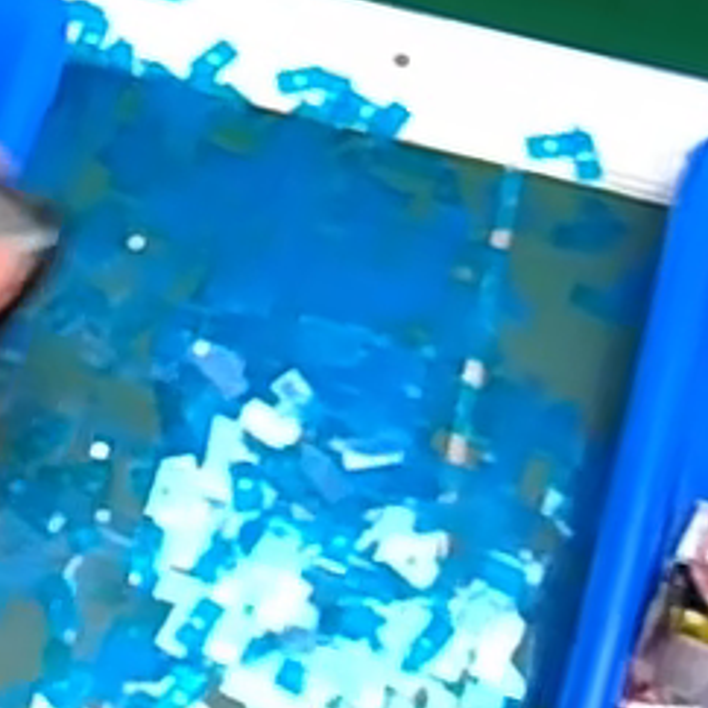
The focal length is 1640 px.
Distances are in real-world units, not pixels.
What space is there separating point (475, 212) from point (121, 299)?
101 millimetres

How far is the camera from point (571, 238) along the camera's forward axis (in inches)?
18.16

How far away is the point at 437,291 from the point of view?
0.448m

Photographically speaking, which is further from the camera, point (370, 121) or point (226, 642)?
point (370, 121)

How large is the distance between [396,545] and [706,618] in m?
0.077

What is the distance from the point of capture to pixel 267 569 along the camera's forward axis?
414 millimetres

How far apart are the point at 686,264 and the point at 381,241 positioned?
7.9 centimetres

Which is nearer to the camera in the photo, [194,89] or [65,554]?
[65,554]

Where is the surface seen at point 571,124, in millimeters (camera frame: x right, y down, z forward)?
(60, -64, 472)

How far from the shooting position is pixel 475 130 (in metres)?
0.469

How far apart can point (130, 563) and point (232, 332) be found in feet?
0.225

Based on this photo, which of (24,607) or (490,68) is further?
(490,68)

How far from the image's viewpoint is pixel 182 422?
16.74 inches

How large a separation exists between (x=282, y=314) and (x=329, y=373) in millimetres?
20

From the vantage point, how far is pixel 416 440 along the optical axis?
1.422 ft

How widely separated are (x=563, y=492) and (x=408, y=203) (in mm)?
90

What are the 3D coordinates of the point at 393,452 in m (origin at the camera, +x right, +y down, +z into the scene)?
(0.010, 0.026, 0.431)

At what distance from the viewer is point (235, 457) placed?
423 millimetres

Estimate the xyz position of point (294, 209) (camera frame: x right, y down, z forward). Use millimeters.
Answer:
(-17, -39, 451)

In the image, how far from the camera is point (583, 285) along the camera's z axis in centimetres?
45.6

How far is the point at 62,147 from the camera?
0.447m
